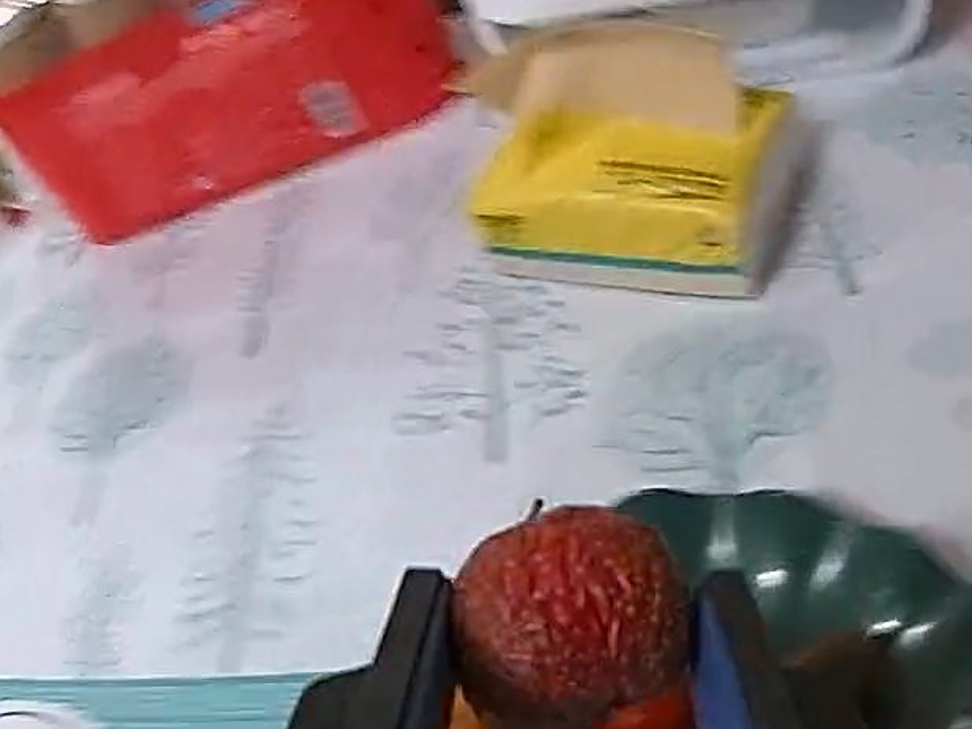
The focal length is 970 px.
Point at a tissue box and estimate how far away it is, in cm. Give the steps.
Pixel: (632, 185)
Endpoints: (621, 272), (652, 25)
Size in pixels = sqrt((652 - 621)^2 + (272 - 25)^2) = 249 px
True size: about 11.0 cm
Distance from the camera = focal length * true size / size in pixels = 970 * 11.0 / 249 = 42.9 cm
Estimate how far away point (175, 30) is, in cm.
50.1
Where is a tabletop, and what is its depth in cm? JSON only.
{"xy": [411, 397], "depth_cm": 43.8}
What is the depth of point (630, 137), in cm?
41.8
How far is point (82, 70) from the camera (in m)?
0.502
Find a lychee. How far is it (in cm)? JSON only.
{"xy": [572, 625], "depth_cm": 10.9}
